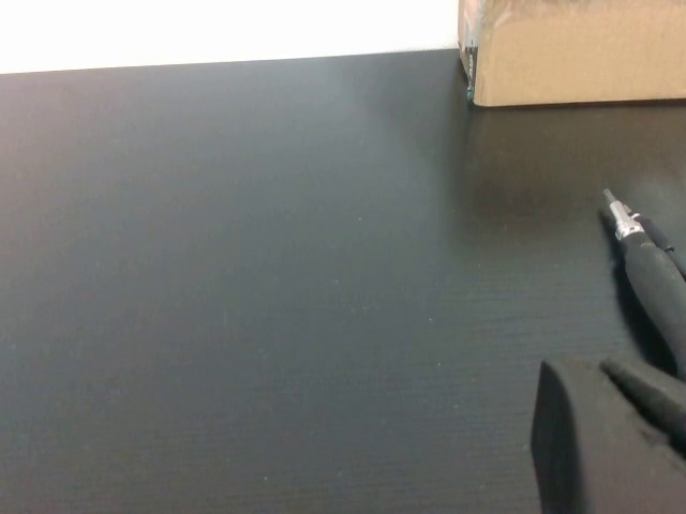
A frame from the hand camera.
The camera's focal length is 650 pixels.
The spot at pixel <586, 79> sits 46.5 cm from the camera.
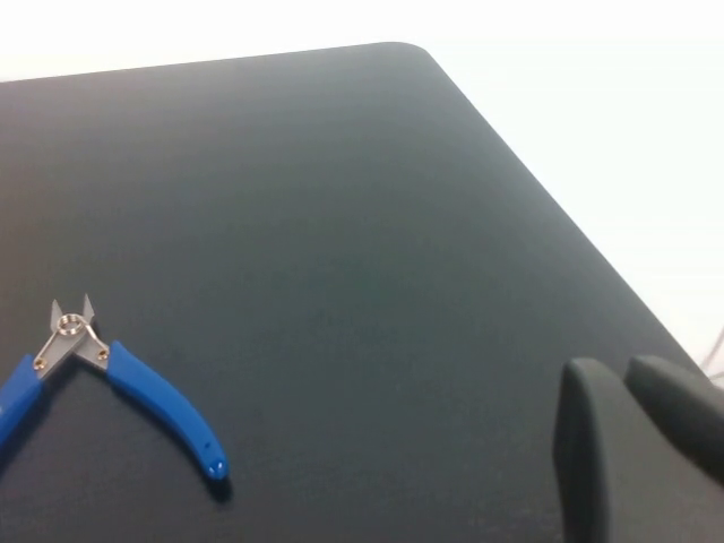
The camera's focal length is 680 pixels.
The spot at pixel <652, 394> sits 9.9 cm from the camera.
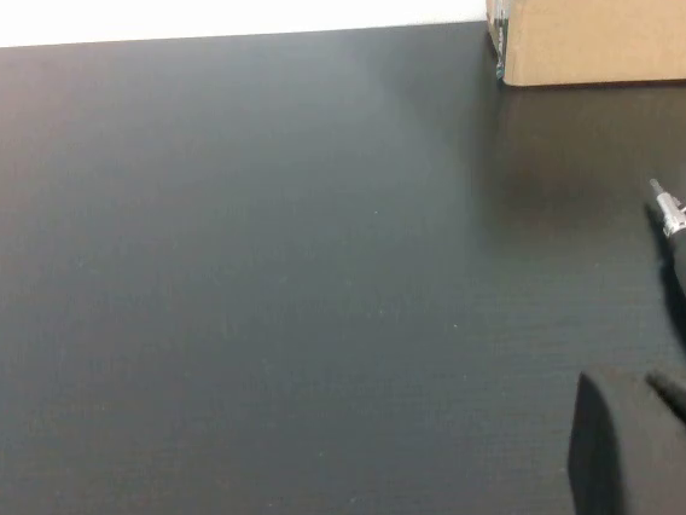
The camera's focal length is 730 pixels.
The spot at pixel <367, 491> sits 27.1 cm from the camera.
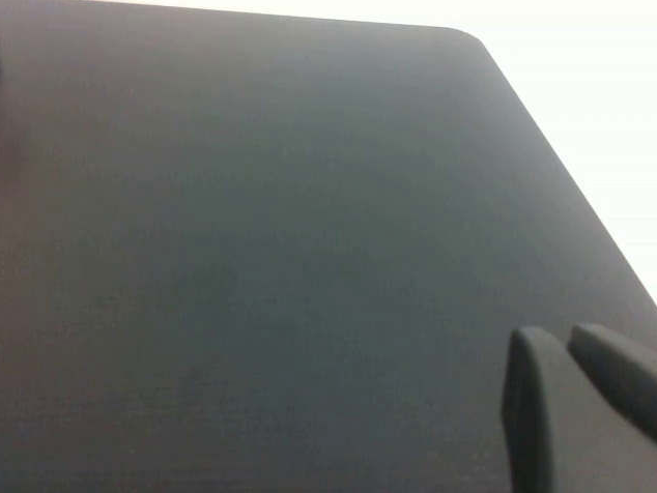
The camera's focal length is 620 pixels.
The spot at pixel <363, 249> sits 36.7 cm from the camera.
